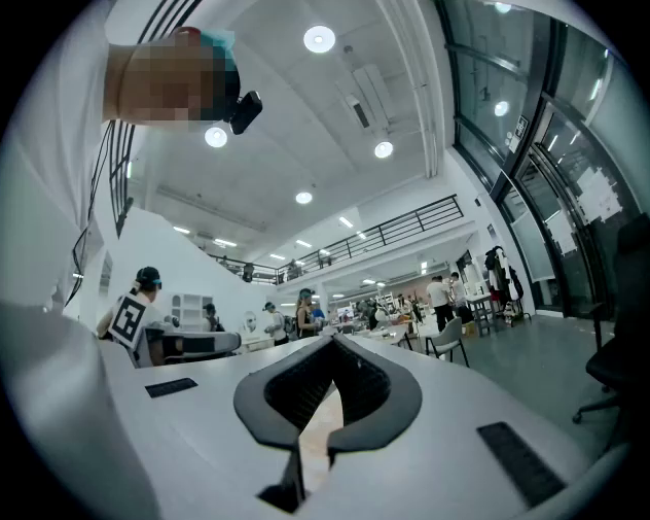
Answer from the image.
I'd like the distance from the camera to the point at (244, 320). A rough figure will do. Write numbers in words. three hundred sixty-nine centimetres
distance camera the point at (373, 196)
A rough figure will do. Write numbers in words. five hundred seven centimetres
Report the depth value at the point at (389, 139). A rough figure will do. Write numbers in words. three hundred sixty centimetres
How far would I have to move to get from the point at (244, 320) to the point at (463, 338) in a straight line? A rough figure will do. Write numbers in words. five hundred twelve centimetres
